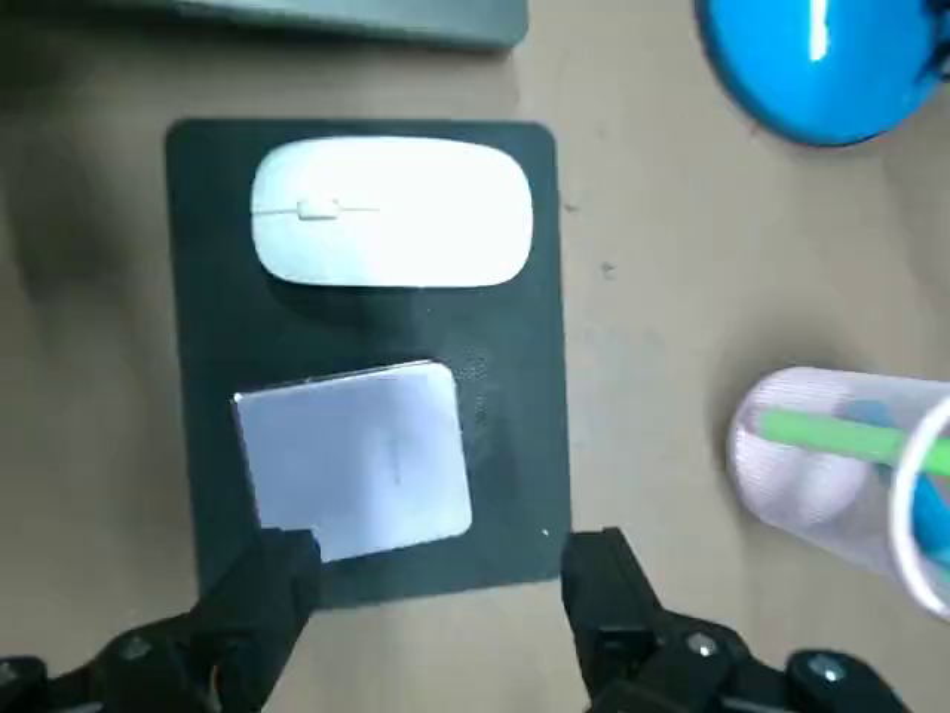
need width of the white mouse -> 0.058 m
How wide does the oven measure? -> Not in view
